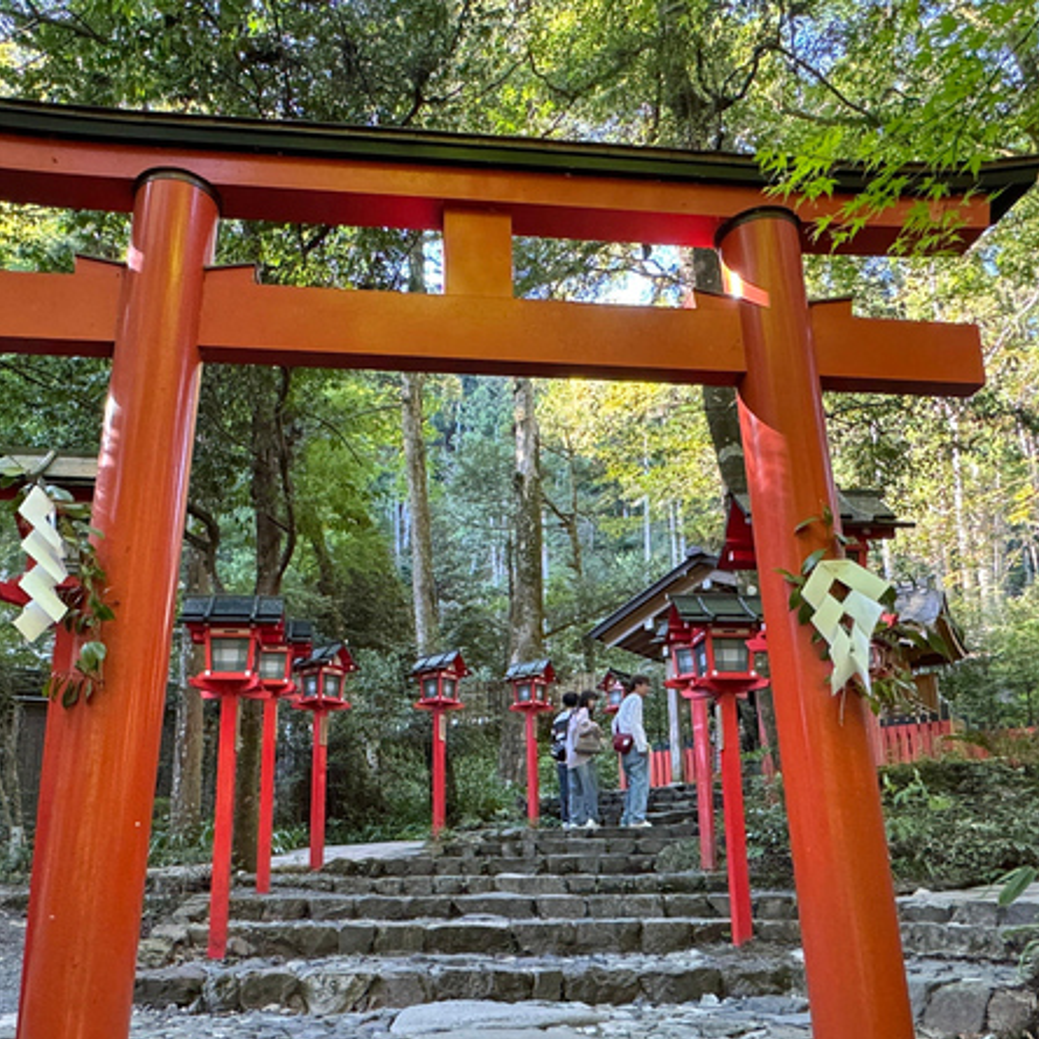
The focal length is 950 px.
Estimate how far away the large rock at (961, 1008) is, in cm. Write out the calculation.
Opposite edges: (921, 1014), (987, 1014)
True size ≈ 31.6 cm
Apparent size = 987 − 921 = 66 px
Depth = focal length × true size / apparent size = 950 × 31.6 / 66 = 454.8 cm
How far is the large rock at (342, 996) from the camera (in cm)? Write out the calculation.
Opposite edges: (302, 989), (374, 978)
True size ≈ 40.1 cm
Apparent size = √((374 − 302)² + (989 − 978)²) = 73 px
Depth = focal length × true size / apparent size = 950 × 40.1 / 73 = 521.8 cm
